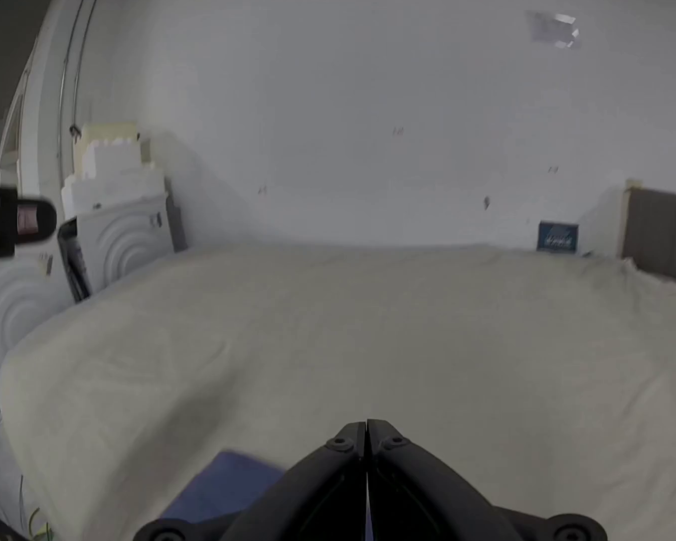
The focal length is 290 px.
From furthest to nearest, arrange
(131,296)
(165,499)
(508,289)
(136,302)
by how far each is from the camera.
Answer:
(131,296) → (136,302) → (508,289) → (165,499)

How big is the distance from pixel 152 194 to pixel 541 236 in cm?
188.6

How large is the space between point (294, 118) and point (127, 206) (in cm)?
90.8

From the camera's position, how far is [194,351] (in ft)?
1.50

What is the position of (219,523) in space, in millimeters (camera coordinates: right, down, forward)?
(-33, 62, 49)

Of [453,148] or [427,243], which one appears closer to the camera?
[453,148]

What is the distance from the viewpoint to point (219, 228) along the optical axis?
147.6 cm

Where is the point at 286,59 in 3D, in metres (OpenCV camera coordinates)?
(-0.261, -0.959, 1.074)

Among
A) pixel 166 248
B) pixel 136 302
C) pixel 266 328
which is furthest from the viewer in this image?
pixel 166 248

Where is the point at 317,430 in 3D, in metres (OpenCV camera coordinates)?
(-0.027, 0.177, 0.284)

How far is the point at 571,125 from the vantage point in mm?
751

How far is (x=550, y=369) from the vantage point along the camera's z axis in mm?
307

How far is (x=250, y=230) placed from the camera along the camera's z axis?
139.9 centimetres

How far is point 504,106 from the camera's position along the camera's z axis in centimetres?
84.1

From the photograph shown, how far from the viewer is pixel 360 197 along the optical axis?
45.47 inches

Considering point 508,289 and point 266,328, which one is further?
point 508,289

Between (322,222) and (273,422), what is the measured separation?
1025mm

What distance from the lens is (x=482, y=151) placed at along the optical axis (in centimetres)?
92.9

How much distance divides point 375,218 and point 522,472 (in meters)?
1.05

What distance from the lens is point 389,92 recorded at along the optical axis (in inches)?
38.65

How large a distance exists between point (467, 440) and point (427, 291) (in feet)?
1.30

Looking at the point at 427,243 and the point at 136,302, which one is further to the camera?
the point at 427,243

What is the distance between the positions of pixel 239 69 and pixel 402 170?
977mm
